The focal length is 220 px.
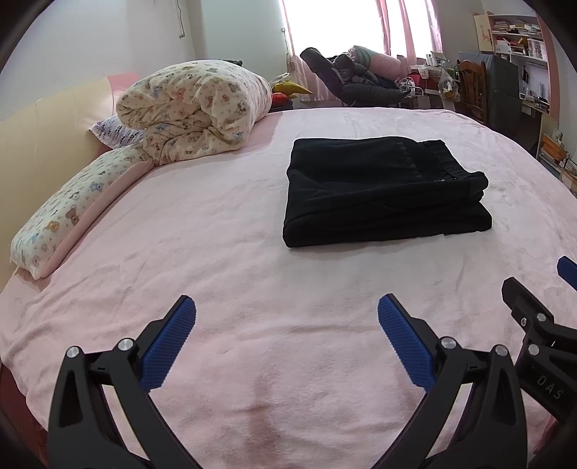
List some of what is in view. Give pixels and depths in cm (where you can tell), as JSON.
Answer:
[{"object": "pants", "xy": [386, 191], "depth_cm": 23.5}, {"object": "pink bed", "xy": [224, 260], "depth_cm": 27.1}, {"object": "long pillow", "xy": [72, 212]}, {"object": "rolled quilt", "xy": [194, 108], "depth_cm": 60.2}]

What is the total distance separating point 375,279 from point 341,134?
562mm

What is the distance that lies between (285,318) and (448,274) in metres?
0.186

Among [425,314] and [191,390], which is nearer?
[191,390]

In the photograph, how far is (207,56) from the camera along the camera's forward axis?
1.687m

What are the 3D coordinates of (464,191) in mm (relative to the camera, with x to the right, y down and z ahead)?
(247, -64, 230)

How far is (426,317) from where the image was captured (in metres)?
0.169

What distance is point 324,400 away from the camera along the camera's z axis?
12.8cm

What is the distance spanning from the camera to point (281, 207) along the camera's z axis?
0.348 metres

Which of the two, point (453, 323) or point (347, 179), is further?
point (347, 179)

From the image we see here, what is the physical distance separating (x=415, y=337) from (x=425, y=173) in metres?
0.321

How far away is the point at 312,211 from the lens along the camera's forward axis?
0.811 feet

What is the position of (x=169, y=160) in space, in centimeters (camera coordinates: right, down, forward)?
(-41.5, -27.1, 66.5)

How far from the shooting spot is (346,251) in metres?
0.254

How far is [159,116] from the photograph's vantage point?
0.593 m

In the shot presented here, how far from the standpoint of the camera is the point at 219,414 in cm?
12.3

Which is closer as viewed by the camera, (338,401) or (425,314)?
(338,401)

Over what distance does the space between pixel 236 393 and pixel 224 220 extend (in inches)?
10.46
